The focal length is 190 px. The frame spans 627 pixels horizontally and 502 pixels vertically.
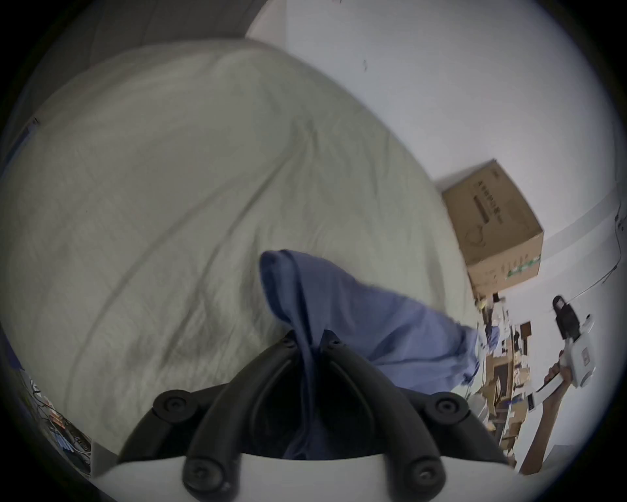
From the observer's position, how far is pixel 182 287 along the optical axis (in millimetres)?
102

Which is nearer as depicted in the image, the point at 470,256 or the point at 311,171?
the point at 311,171

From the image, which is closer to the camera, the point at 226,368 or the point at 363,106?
the point at 226,368

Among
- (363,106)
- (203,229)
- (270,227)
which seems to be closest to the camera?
(203,229)

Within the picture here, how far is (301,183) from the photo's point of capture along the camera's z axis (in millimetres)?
204

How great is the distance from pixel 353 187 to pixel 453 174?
1162 mm

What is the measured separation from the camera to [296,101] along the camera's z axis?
11.46 inches

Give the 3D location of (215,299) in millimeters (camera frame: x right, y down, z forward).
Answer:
(-67, 32, 113)

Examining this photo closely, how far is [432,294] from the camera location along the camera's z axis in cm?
33.1

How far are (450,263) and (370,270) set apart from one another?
1.623 feet

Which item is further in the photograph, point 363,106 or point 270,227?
point 363,106

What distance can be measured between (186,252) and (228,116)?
0.592 ft

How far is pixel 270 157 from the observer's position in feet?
0.621

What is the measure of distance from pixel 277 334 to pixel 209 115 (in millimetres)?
245

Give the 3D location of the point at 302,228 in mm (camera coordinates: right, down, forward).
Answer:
(-11, -23, 181)

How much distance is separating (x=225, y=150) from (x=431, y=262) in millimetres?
451

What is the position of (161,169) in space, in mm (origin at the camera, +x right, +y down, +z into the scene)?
(-129, -70, 112)

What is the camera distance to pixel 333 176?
0.249 metres

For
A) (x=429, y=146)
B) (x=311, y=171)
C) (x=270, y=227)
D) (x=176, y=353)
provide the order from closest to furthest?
(x=176, y=353) → (x=270, y=227) → (x=311, y=171) → (x=429, y=146)

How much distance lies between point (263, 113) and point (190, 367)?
0.303 meters

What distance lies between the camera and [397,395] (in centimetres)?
4.8

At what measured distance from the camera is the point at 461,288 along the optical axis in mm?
544

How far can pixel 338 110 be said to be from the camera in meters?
0.408
